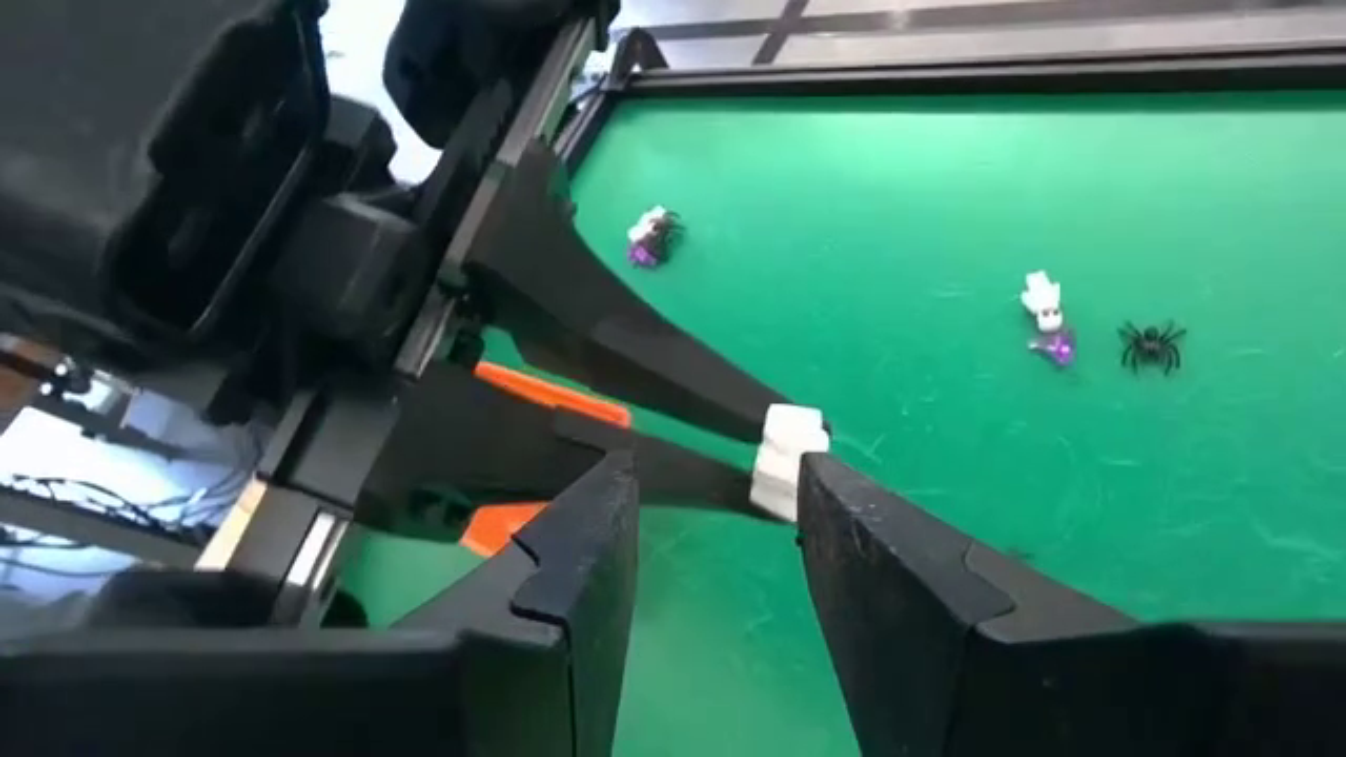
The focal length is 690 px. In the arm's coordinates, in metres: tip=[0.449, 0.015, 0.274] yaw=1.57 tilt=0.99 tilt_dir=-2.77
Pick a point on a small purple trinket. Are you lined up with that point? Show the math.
Small purple trinket: at (1054, 345)
Spot straight below the gripper: (977, 678)
Error right in the picture ≈ 0.075 m
Error up in the picture ≈ 0.163 m
Picture right, in the arm's axes = (cos(yaw), sin(yaw)) = (cos(1.57), sin(1.57)) = (0.001, 1.000)
Picture up, in the arm's axes = (-sin(yaw), cos(yaw)) = (-1.000, 0.001)
Move = error right × picture right + error up × picture up = 0.075 × (0.001, 1.000) + 0.163 × (-1.000, 0.001) = (-0.163, 0.075) m
Target = tip + move = (0.449, 0.015) + (-0.163, 0.075) = (0.286, 0.090) m
Distance to move = √((-0.163)² + 0.075²) = 0.179 m
Lined up (within 0.02 m)? 0.179 ≥ 0.02, so no
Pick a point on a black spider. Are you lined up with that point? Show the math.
Black spider: at (1151, 345)
Spot straight below the gripper: (977, 678)
Error right in the picture ≈ 0.117 m
Error up in the picture ≈ 0.150 m
Picture right, in the arm's axes = (cos(yaw), sin(yaw)) = (cos(1.57), sin(1.57)) = (0.001, 1.000)
Picture up, in the arm's axes = (-sin(yaw), cos(yaw)) = (-1.000, 0.001)
Move = error right × picture right + error up × picture up = 0.117 × (0.001, 1.000) + 0.150 × (-1.000, 0.001) = (-0.150, 0.117) m
Target = tip + move = (0.449, 0.015) + (-0.150, 0.117) = (0.299, 0.132) m
Distance to move = √((-0.150)² + 0.117²) = 0.190 m
Lined up (within 0.02 m)? 0.190 ≥ 0.02, so no
